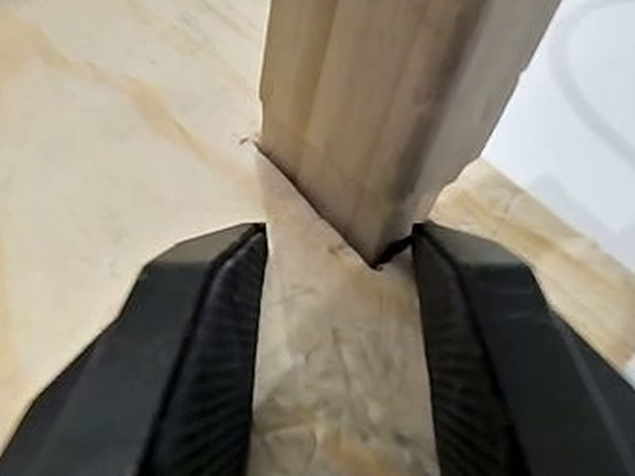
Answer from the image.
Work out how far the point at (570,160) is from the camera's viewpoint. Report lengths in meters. Around 0.143 meters.
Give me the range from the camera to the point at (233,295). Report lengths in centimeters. Around 7.7 centimeters.
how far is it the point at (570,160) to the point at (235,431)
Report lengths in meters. Around 0.110 meters.
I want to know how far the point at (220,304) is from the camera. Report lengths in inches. Around 2.8 inches.
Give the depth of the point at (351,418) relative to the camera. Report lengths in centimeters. Around 9.1 centimeters.
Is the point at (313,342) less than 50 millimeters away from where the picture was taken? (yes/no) No.
